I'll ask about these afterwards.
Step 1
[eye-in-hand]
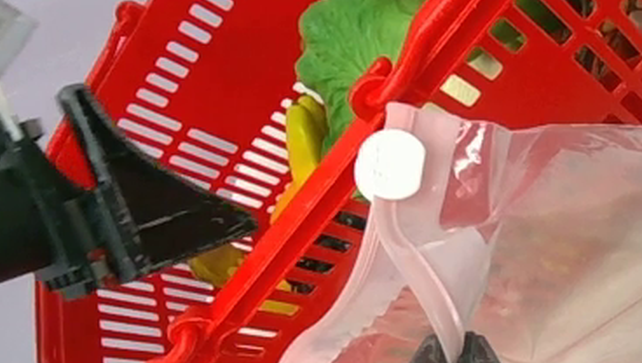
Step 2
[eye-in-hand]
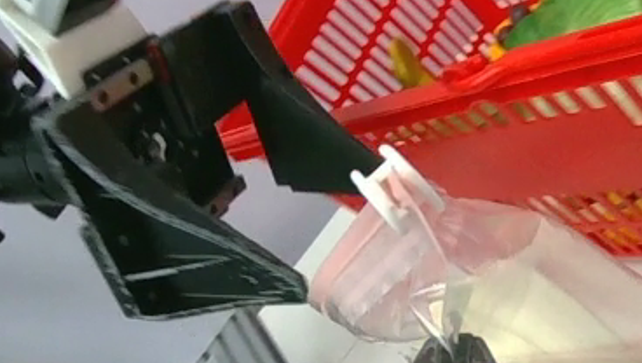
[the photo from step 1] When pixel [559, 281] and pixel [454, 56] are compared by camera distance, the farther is pixel [454, 56].
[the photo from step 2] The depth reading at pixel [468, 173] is 48.1 cm.
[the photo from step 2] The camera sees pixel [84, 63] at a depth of 35.6 cm.
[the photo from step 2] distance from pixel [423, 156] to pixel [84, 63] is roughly 21.2 cm
